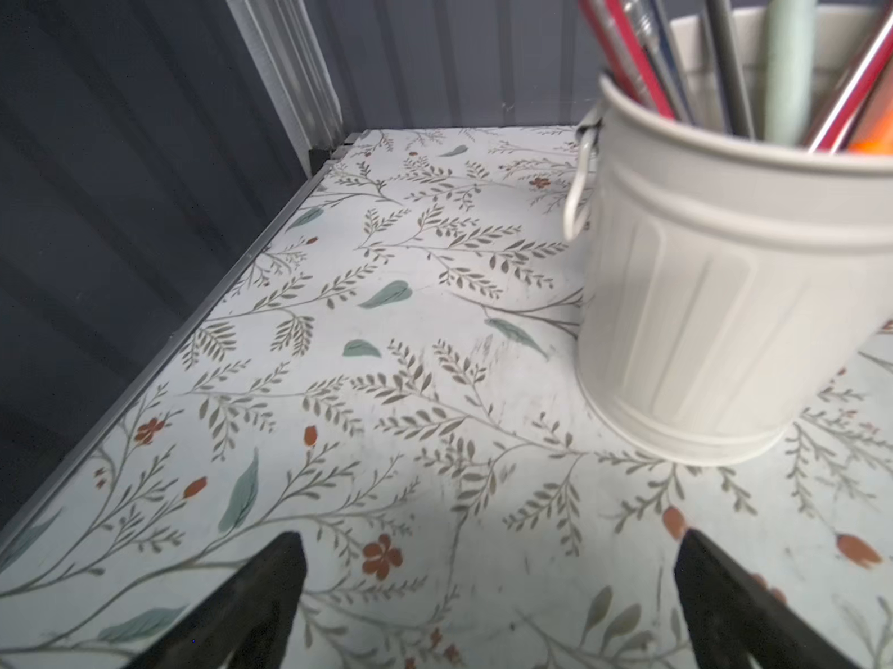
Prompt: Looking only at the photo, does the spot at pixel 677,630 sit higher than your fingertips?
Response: no

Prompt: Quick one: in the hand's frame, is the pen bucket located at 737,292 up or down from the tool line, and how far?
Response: up 56 millimetres

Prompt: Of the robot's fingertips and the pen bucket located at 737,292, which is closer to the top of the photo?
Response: the pen bucket located at 737,292

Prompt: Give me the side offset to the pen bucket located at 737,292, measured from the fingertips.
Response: right 59 millimetres

